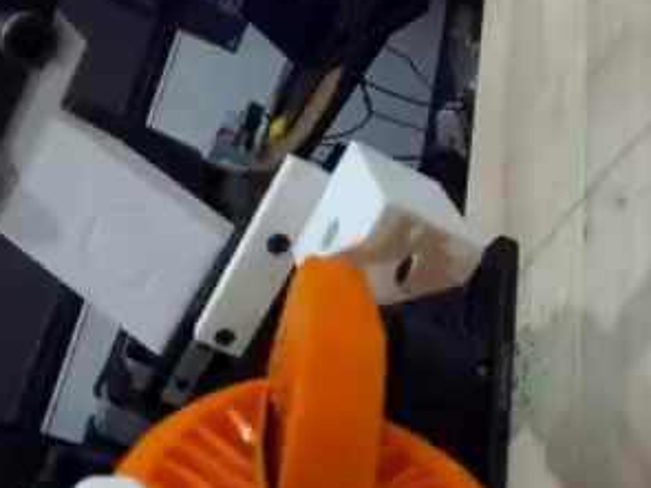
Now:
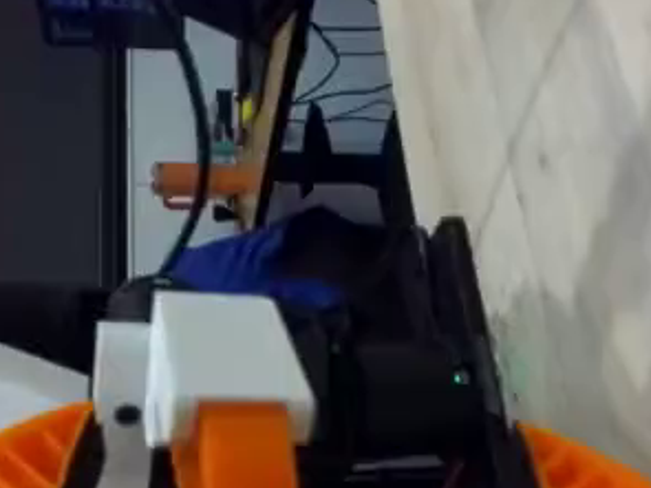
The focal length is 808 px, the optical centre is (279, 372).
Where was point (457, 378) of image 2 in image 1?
[480, 371]
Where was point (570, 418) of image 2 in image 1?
[580, 419]
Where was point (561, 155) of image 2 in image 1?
[640, 200]
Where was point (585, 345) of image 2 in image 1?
[616, 359]
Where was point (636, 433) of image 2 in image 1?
[646, 435]
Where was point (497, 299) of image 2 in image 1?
[533, 313]
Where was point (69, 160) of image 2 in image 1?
hidden
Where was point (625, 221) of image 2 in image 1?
out of view
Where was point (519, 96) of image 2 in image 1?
[611, 146]
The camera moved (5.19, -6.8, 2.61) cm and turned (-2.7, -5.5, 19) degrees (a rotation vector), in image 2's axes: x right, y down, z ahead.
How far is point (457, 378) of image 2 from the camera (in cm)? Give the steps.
Same point in image 1: (480, 371)
Lens distortion: small
With the camera's turn undone = (480, 371) rotated by (2.7, 5.5, -19) degrees = (546, 252)
Disparity in y = 252 - 378 = -126 px
Pixels from centre = 252 - 372 = -120 px
Depth = (focal length × move down - pixels from centre × move ahead) / disparity = (808 × (-6.8) - (-120) × 2.61) / (-126) = (-5494.4 - (-313.2)) / (-126) = -5181.2 / (-126) = 41.1 cm
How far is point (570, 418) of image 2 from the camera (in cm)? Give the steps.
Same point in image 1: (580, 419)
Lens distortion: small
With the camera's turn undone = (580, 419) rotated by (2.7, 5.5, -19) degrees = (663, 265)
Disparity in y = 265 - 418 = -153 px
Pixels from centre = 265 - 372 = -107 px
Depth = (focal length × move down - pixels from centre × move ahead) / disparity = (808 × (-6.8) - (-107) × 2.61) / (-153) = (-5494.4 - (-279.27)) / (-153) = -5215.13 / (-153) = 34.1 cm
